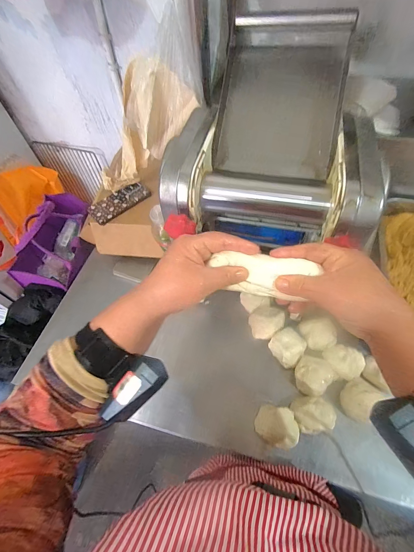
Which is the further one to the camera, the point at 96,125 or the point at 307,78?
the point at 96,125

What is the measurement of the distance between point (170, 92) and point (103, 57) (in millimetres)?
449

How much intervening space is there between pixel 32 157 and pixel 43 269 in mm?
542

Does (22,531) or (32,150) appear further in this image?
(32,150)

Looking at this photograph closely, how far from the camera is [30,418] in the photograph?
9.49 inches

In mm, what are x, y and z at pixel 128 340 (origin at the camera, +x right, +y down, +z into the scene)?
(-80, 65, 265)

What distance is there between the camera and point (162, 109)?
19.37 inches

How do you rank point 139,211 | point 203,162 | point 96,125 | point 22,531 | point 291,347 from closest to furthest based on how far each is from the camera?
1. point 22,531
2. point 203,162
3. point 291,347
4. point 139,211
5. point 96,125

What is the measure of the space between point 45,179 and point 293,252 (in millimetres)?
1097

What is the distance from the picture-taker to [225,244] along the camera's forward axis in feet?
0.897

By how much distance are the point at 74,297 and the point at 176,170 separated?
0.484m

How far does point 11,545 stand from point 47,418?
0.282ft

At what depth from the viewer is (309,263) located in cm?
27.3

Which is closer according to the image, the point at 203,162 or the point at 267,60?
the point at 203,162

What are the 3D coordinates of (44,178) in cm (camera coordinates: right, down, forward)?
(-63.5, -38.0, 102.1)

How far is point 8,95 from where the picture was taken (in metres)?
0.919

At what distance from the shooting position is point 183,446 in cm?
113.4

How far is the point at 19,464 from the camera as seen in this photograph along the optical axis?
0.225m

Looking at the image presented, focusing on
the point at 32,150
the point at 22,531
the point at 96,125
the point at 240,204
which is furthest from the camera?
the point at 32,150

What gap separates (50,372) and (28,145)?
1.151 metres

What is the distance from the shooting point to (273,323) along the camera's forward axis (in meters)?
0.572

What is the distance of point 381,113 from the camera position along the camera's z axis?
47.4 cm

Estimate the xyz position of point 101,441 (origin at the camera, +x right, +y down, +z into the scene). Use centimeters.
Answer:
(-43.6, 68.5, 108.4)
